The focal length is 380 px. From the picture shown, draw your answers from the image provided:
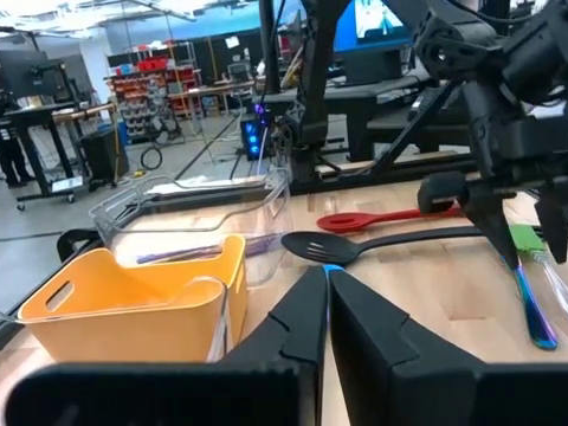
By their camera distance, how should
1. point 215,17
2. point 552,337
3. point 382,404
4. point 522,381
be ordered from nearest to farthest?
point 522,381 → point 382,404 → point 552,337 → point 215,17

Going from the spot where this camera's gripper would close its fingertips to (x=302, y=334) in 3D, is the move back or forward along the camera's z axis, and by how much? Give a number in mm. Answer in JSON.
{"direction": "back", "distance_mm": 42}

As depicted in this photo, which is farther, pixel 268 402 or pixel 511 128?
pixel 511 128

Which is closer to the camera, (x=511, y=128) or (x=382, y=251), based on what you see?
(x=511, y=128)

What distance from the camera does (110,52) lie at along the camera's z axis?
417.3 cm

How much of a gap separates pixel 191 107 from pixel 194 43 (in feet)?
2.207

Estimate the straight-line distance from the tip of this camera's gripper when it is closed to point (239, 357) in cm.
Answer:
5.4

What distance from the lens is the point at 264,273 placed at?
19.45 inches

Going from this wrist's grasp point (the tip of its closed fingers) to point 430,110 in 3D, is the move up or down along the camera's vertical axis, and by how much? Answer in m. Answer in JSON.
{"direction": "up", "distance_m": 0.226}

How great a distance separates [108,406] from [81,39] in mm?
4921

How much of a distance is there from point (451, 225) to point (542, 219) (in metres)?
0.170

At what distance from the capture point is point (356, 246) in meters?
0.498

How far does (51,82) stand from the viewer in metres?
3.578

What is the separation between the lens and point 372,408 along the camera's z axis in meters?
0.069

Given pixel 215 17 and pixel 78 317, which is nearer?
pixel 78 317

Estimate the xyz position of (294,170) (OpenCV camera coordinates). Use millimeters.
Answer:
(19, -80, 729)

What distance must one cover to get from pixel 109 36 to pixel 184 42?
796 mm

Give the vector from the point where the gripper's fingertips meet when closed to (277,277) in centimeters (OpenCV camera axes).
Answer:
(-2.0, 6.2, 37.6)

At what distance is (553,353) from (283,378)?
14.62 inches

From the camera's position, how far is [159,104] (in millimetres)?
4255

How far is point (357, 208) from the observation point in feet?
2.101

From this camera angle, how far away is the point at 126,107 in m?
4.235

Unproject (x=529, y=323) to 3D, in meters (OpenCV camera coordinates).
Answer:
(0.219, 0.099, 0.334)

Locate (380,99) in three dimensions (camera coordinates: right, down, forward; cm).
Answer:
(26.5, -31.0, 104.7)

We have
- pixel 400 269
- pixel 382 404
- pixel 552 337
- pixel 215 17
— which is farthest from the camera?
pixel 215 17

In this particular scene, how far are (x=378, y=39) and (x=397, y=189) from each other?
74.4 centimetres

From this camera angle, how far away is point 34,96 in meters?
3.430
